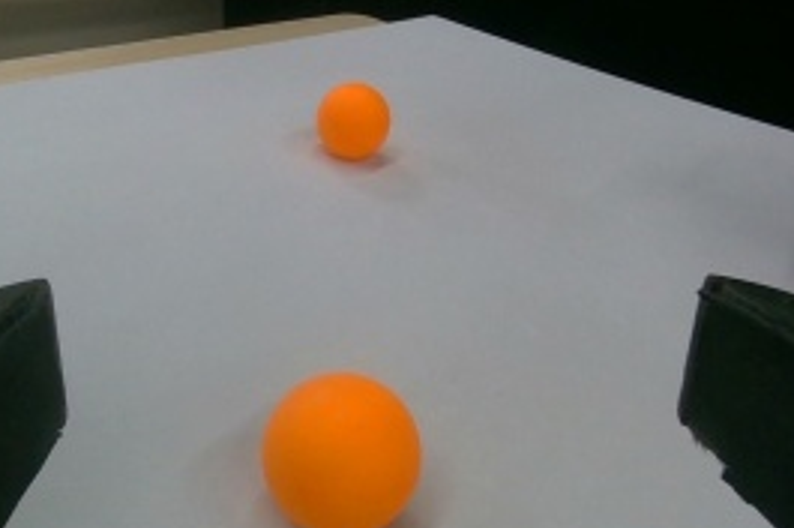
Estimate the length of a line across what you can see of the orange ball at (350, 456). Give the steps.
True span ≈ 3.7 cm
Opposite edges: (265, 456), (417, 456)
Span in the image = 417 - 265 = 152 px
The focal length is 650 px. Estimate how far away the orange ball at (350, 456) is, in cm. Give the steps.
Depth = focal length × true span / span in the image = 650 × 3.7 / 152 = 15.8 cm
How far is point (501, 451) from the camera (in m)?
0.20
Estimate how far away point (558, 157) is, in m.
0.39
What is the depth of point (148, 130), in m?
0.36
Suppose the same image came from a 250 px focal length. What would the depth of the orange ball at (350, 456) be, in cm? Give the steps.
Depth = focal length × true span / span in the image = 250 × 3.7 / 152 = 6.1 cm
